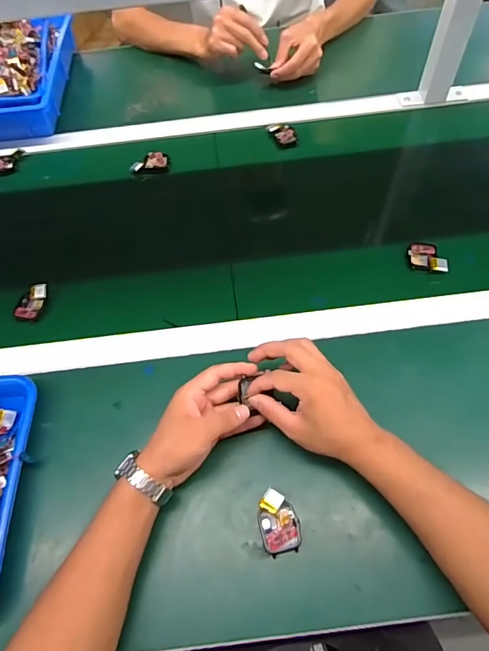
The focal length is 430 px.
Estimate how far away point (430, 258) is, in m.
0.586
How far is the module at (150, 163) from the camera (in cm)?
72.9
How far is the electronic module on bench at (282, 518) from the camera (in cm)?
43.7
